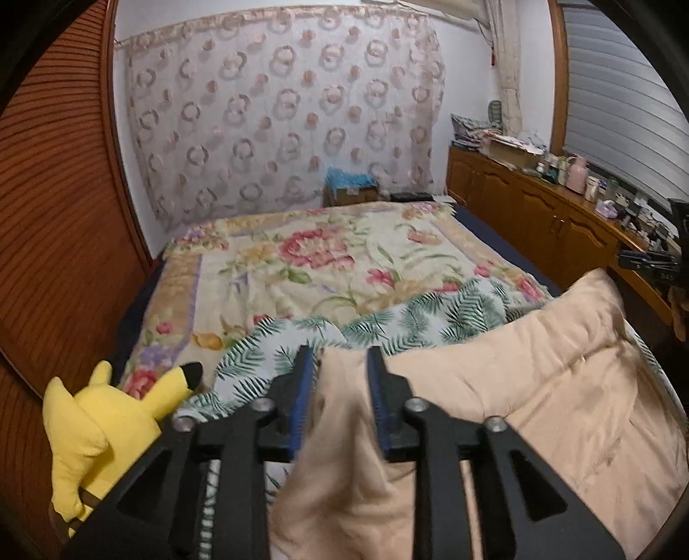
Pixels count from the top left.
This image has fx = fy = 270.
Q1. Give the depth of point (377, 153) relative to the camera.
A1. Approximately 178 centimeters.

Q2. In this picture, how far from the camera is point (317, 171)?
A2. Approximately 177 centimeters.

Q3. Which one is deeper in the image, point (497, 183) or point (536, 441)?
A3. Point (497, 183).

Q4. How far is point (395, 132) from me, looking through this camera?
A4. Approximately 170 centimeters.

Q5. is point (528, 102) closer than 50 centimeters to the camera
Reply YES or NO.
A5. NO.

Q6. How far does the camera sit from point (313, 188)?
A6. Approximately 183 centimeters.

